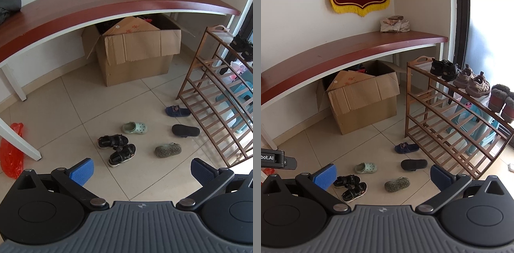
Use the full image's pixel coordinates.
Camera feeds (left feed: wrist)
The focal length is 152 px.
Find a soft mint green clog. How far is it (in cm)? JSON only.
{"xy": [134, 128], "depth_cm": 101.4}
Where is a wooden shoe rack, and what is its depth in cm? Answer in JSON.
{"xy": [209, 103], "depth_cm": 95.4}
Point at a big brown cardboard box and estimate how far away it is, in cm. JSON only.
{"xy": [137, 57], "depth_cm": 99.2}
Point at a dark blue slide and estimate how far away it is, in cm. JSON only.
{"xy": [178, 111], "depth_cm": 115.1}
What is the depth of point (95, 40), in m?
0.854
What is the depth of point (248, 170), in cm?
101.5
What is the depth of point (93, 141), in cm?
100.3
